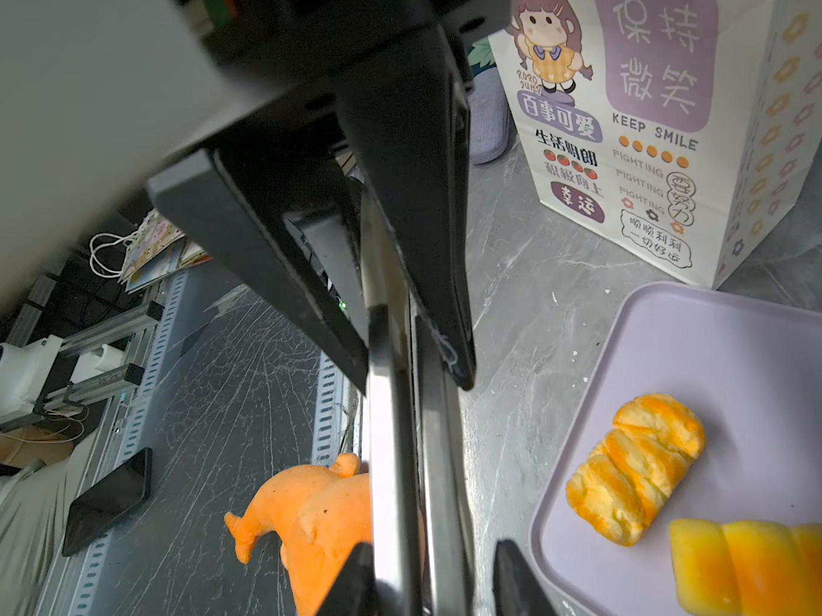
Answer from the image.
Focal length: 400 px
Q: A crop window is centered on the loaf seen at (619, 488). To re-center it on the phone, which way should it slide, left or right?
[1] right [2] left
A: [2]
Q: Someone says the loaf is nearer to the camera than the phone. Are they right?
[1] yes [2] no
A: [1]
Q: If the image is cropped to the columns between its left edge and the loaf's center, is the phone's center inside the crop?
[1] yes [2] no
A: [1]
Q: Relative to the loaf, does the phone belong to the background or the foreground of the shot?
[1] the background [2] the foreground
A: [1]
